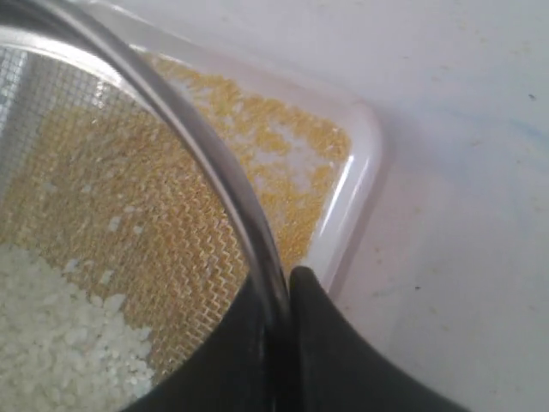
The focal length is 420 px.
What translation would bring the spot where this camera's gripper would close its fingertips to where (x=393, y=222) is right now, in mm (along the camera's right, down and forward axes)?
(58, -17, 92)

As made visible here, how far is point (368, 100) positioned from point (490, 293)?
4.39 inches

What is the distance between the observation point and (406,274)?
0.698 ft

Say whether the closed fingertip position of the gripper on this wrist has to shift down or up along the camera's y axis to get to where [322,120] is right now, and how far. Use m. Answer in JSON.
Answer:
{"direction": "up", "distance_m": 0.068}

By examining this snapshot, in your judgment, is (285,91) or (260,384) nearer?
(260,384)

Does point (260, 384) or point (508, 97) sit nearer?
point (260, 384)

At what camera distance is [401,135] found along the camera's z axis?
0.681 ft

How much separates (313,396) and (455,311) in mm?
174

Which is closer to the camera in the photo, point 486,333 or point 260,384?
point 260,384

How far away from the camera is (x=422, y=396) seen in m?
0.061

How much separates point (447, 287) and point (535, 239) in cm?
4.7

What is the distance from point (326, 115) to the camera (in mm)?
210

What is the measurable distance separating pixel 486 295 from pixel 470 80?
0.344 ft

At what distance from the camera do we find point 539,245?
0.673ft

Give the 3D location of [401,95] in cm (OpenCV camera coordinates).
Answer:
(6.2, -4.5, 20.6)

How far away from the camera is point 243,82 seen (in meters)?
0.215

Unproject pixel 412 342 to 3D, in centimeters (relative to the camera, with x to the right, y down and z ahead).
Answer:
(7.0, 7.7, 21.5)

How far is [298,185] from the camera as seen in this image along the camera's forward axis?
21.2cm

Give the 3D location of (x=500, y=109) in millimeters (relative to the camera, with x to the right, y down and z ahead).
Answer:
(108, -38, 203)

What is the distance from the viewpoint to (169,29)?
8.61 inches

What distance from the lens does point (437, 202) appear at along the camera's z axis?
20.9cm

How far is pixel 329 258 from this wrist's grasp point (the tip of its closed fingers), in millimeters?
95

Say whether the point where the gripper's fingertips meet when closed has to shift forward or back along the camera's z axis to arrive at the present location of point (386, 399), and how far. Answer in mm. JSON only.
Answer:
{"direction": "back", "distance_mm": 60}

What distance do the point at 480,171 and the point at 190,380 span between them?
18.3 centimetres

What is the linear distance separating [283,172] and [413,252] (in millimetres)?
76
